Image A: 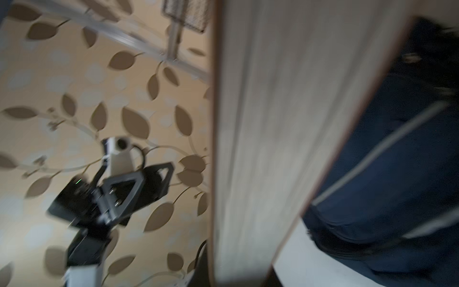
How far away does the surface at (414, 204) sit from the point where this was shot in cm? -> 21.4 centimetres
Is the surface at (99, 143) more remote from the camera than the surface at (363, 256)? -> yes
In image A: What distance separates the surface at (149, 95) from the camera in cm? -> 73.7 centimetres
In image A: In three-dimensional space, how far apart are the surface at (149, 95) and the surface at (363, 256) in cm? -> 84.2 centimetres
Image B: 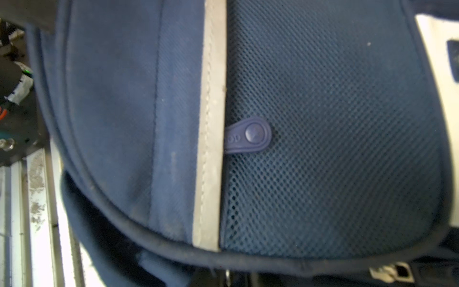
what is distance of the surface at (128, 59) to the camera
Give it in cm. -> 6.9 centimetres
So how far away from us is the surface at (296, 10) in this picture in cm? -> 7.5 centimetres
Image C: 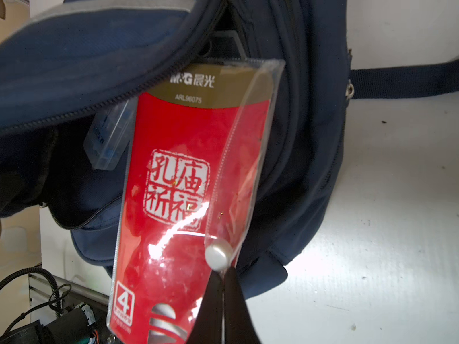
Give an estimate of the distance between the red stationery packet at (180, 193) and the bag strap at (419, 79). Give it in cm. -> 19.7 centimetres
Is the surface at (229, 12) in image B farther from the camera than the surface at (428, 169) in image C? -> no
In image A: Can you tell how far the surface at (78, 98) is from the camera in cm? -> 62.2 centimetres
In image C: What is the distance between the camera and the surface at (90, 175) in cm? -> 18.8 centimetres
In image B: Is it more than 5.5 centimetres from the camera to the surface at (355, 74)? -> yes
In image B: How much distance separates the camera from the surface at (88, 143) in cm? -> 6.4 centimetres
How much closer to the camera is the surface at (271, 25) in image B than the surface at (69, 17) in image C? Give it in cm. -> 3.8 centimetres
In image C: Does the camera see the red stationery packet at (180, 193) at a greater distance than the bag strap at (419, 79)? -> no
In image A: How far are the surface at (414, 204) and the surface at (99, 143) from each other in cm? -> 89.7 centimetres
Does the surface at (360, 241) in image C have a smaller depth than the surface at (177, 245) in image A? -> yes
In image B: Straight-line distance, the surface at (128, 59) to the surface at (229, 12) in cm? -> 4.8 centimetres
